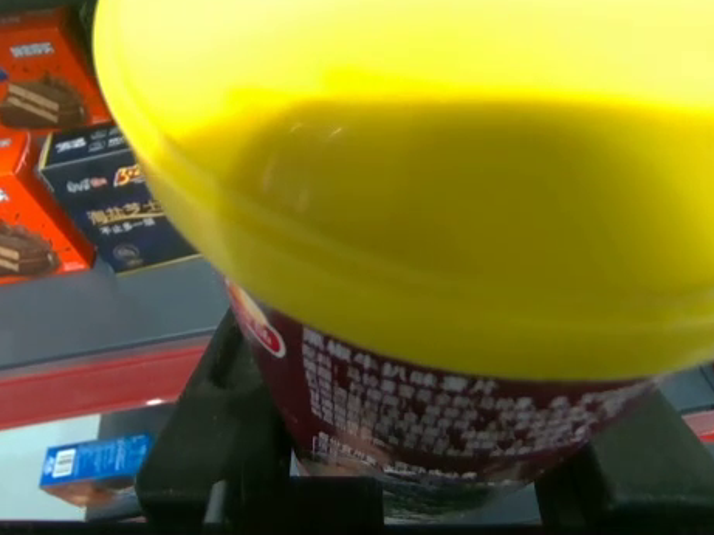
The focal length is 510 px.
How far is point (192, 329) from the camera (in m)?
0.351
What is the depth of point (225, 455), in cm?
6.9
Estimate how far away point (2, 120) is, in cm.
46.5
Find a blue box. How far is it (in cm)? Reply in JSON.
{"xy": [89, 169], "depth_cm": 30.4}
